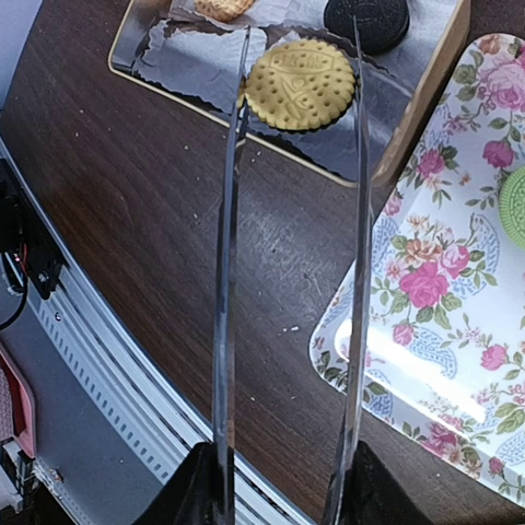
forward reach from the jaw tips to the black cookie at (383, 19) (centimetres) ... 13.1
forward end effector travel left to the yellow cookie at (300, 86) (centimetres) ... 10.1
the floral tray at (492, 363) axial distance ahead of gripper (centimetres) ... 7.5
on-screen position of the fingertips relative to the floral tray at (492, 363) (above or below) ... below
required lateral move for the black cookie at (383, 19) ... right
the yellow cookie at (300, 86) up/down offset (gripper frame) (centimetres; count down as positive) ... -9.6
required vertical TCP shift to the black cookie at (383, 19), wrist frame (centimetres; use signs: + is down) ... -13.7
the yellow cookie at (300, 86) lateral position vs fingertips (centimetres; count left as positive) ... -0.8
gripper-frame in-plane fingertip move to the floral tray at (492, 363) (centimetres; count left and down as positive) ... -11.7, 3.5
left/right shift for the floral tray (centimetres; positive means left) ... -11.7
